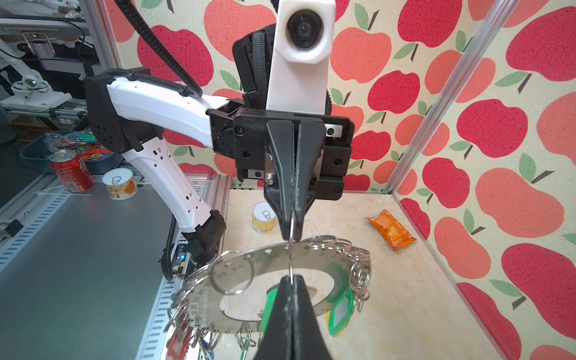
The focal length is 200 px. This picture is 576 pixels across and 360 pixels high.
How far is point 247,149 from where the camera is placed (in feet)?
0.587

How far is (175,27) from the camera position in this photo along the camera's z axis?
1.673 feet

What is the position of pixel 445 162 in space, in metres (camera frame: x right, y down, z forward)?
(0.551, -0.029, 0.719)

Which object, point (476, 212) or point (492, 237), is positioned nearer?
point (492, 237)

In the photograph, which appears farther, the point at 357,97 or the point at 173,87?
the point at 357,97

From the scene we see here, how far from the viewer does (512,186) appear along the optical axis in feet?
1.764

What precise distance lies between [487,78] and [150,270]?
1.071 m

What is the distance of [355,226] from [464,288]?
0.362 meters

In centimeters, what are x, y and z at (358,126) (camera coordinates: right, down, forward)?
(24.9, -15.5, 74.8)

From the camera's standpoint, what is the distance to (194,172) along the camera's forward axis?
78.7 centimetres

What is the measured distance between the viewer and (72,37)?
586 mm

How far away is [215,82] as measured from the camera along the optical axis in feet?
1.973

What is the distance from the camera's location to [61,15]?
553 millimetres

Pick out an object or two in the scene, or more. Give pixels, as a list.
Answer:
- green tag (341,308)
- keyring (271,259)

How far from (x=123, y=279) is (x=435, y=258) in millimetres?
945

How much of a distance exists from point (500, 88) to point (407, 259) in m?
0.547

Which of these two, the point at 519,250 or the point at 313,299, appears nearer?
the point at 313,299

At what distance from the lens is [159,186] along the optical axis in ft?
1.311
